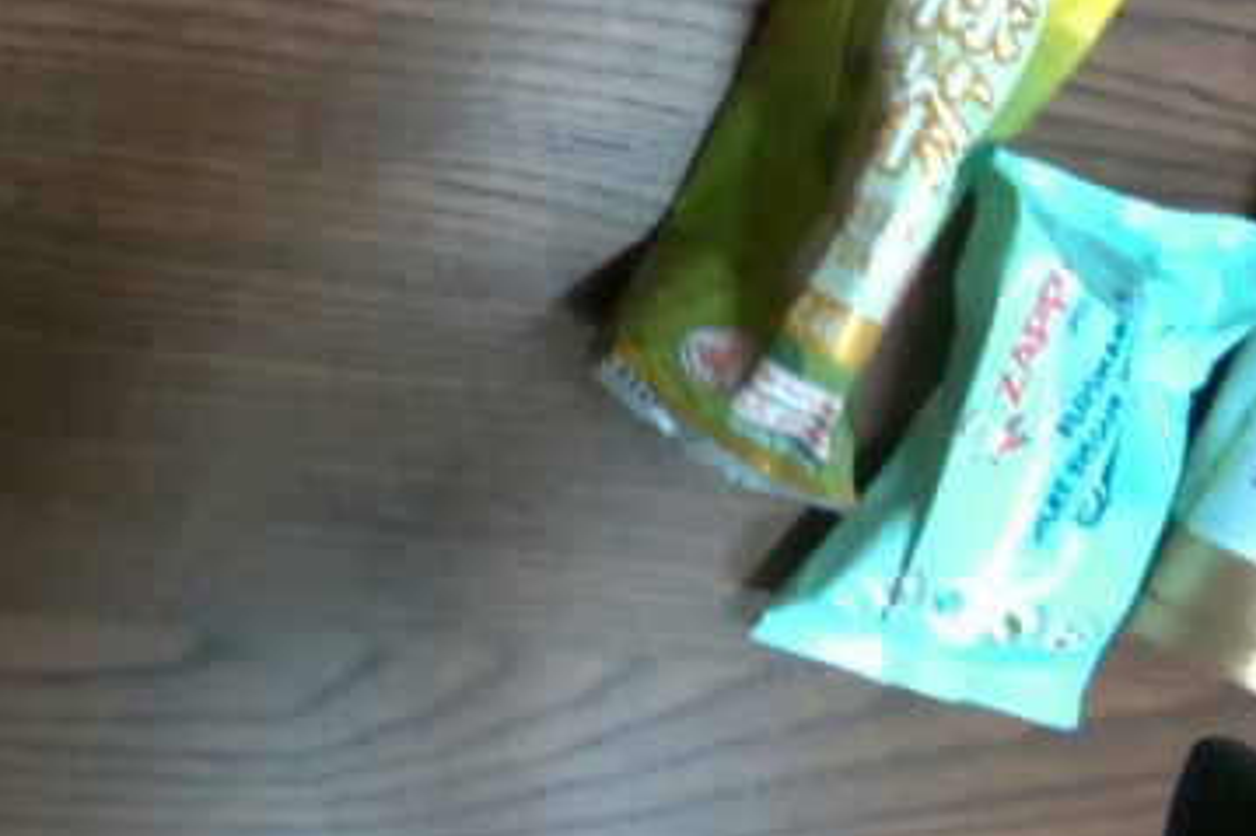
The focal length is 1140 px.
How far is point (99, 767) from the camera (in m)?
0.265
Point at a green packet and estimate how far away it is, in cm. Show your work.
Pixel: (960, 592)
Endpoints: (929, 693), (1158, 209)
Span in pixels = sqrt((1158 - 929)**2 + (693 - 209)**2) = 535 px
Physical span ~ 11.8 cm
Distance = focal length * physical span / span in pixels = 1140 * 11.8 / 535 = 25.1 cm
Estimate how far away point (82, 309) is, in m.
0.239
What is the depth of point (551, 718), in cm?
27.3
